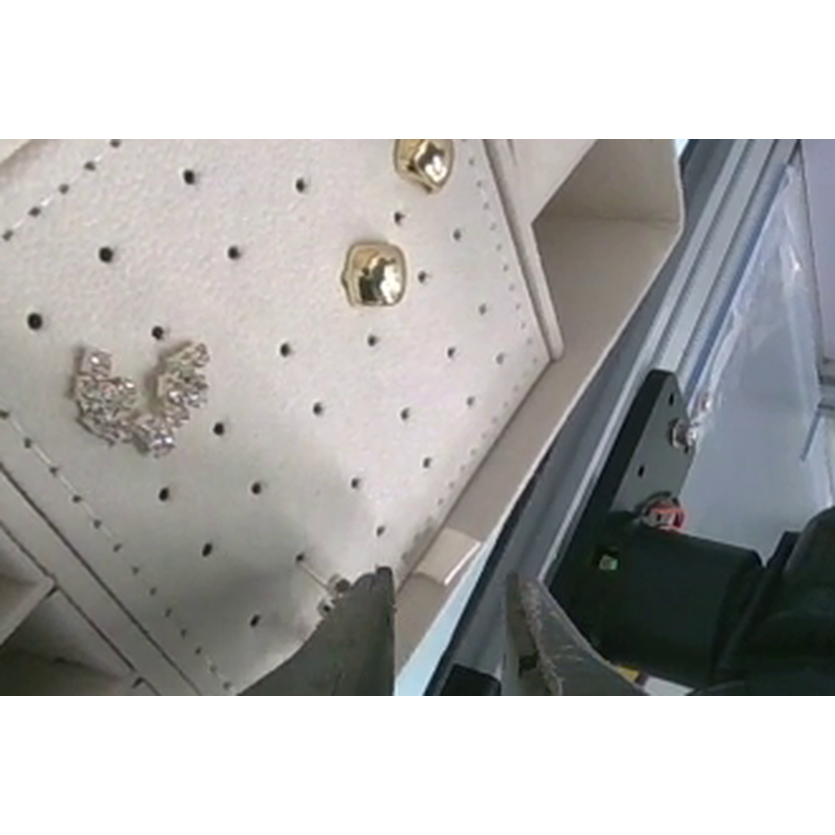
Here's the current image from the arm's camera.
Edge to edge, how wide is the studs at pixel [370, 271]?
approx. 1.0 centimetres

